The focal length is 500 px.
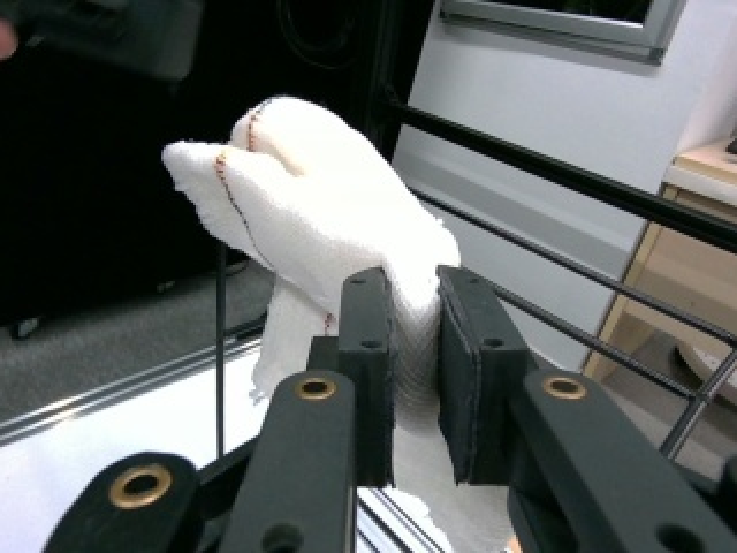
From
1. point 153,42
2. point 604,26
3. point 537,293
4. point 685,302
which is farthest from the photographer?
point 537,293

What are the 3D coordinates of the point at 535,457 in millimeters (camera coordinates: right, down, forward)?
(21, 23, 63)

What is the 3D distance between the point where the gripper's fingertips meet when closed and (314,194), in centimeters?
3.5

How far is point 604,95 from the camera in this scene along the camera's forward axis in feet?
3.870

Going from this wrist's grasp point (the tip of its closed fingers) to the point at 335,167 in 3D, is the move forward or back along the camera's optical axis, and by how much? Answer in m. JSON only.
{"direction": "forward", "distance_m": 0.019}

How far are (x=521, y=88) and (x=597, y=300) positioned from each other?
60.0cm

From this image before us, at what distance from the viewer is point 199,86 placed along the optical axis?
1.257 meters

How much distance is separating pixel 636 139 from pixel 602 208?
0.615 feet

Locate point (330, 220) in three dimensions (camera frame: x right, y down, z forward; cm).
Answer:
(-0.9, -1.3, 11.3)

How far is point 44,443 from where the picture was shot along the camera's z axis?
1.329 ft

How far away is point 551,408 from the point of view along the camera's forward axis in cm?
6.3

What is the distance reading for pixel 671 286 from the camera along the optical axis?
1222 millimetres

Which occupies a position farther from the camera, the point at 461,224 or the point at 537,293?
the point at 461,224

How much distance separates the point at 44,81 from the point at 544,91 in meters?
1.174

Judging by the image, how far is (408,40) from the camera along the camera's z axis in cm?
128.0

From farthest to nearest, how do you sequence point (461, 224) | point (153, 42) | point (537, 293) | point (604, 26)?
point (461, 224), point (537, 293), point (604, 26), point (153, 42)

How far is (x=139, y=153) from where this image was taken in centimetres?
127.5

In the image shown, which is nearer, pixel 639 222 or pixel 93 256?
pixel 639 222

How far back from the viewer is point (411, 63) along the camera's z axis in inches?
50.84

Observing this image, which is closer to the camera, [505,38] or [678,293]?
[678,293]

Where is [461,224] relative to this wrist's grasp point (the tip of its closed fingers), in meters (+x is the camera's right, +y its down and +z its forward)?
(0.290, -0.173, 1.493)

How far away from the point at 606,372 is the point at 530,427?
1668 mm

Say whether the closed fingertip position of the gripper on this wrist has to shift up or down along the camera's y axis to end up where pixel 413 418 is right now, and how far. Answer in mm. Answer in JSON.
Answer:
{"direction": "down", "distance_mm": 22}

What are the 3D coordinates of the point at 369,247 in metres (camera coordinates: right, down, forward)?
(0.000, -0.006, 0.103)

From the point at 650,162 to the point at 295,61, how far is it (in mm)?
925

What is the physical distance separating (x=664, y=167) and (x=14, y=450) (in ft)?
4.143

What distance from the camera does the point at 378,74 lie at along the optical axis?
1.302 meters
